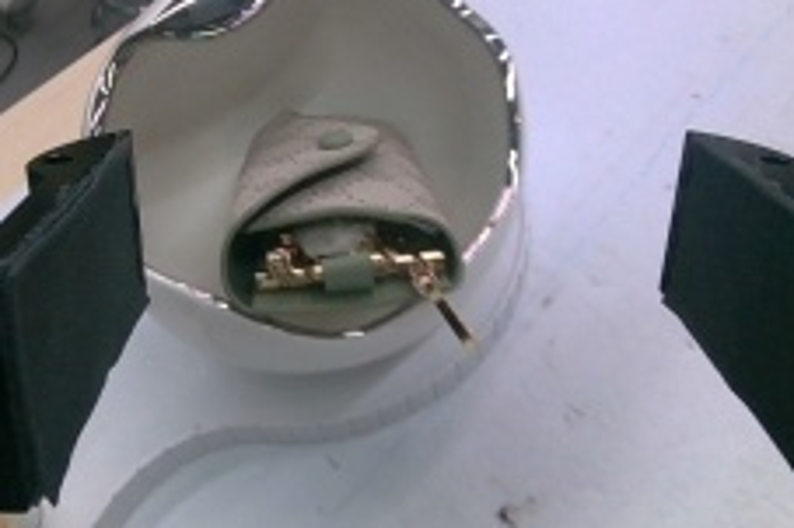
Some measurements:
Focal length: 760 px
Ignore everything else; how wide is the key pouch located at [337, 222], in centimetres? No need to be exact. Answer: 5
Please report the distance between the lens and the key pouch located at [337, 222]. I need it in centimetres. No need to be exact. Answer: 19
